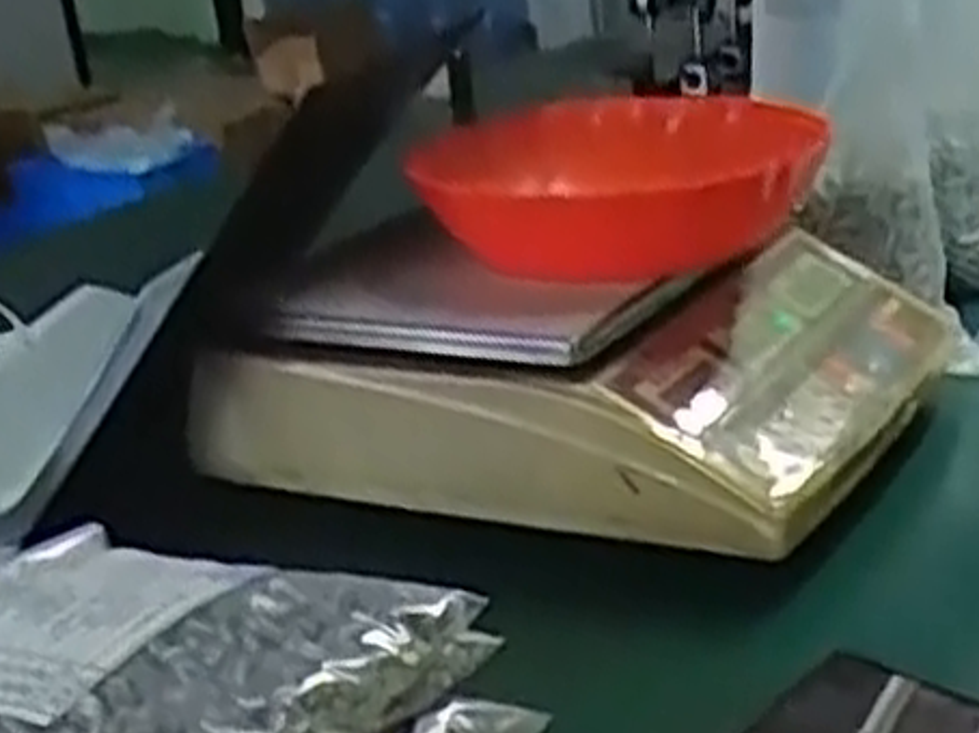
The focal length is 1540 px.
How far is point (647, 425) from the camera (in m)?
0.753
